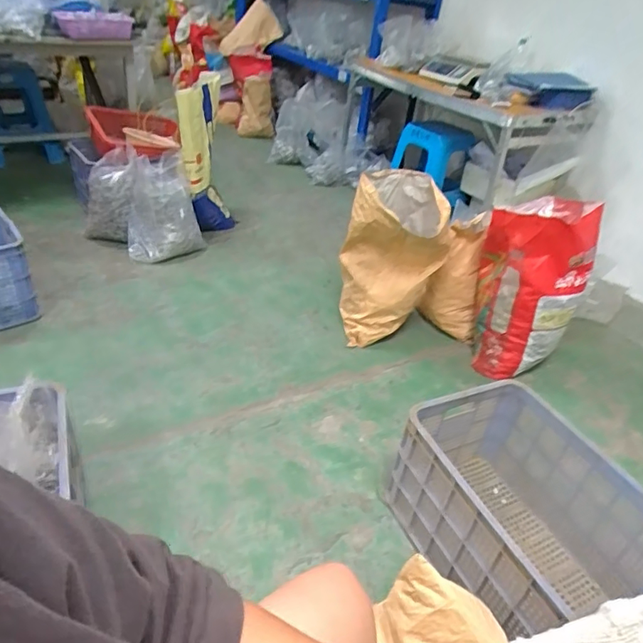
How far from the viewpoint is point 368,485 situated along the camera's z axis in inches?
48.80

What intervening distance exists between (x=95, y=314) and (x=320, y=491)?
107.8cm

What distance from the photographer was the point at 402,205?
1.651m

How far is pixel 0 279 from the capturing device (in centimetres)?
152.9

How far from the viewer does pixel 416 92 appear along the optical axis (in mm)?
2328

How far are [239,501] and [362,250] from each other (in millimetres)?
862

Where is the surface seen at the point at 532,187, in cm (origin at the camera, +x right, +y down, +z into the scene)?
(91.4, -58.1, 215.9)

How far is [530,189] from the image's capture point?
7.116 ft

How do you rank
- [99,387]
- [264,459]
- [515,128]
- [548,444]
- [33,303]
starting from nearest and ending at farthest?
[548,444]
[264,459]
[99,387]
[33,303]
[515,128]

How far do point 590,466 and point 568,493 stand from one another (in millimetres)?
95

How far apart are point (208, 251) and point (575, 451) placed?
159.7cm

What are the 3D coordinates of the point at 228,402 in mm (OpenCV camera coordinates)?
(-266, 234, 1429)

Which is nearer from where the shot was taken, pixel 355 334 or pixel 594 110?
pixel 355 334

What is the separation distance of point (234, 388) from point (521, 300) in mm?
902

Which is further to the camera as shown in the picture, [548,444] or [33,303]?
[33,303]

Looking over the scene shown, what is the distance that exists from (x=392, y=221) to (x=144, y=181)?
105.6 centimetres

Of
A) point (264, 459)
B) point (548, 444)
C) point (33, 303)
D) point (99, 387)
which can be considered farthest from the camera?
point (33, 303)

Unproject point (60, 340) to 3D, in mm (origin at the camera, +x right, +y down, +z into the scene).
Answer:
(-811, 58, 1544)

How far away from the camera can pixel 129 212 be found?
6.580 feet

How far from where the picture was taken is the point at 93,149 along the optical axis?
7.461 feet

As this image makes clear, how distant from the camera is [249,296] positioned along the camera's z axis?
184.0 cm

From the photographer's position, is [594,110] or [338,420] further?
[594,110]

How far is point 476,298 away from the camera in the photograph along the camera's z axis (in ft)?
5.552
